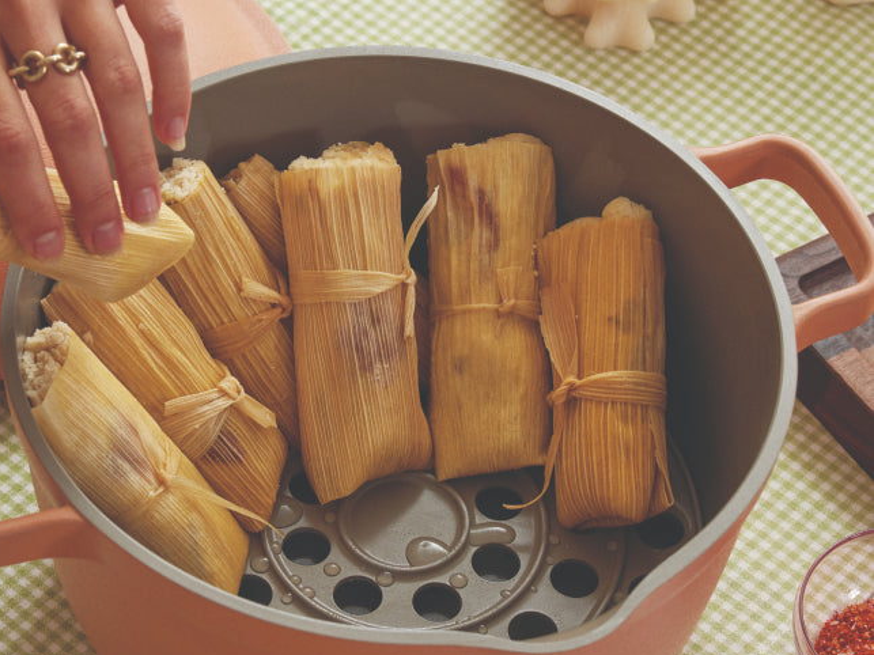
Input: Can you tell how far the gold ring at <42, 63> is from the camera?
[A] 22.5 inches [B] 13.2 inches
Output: [A] 22.5 inches
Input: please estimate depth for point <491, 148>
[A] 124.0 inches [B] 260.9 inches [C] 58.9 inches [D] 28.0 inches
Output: [D] 28.0 inches
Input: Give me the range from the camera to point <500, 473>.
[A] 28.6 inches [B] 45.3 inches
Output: [A] 28.6 inches
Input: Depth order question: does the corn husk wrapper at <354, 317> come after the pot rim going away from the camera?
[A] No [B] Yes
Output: [B] Yes
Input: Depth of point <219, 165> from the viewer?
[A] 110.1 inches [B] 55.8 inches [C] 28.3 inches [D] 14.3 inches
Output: [C] 28.3 inches
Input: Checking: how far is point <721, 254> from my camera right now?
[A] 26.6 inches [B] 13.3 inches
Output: [A] 26.6 inches
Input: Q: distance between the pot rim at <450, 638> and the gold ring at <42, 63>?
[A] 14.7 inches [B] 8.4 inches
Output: [B] 8.4 inches
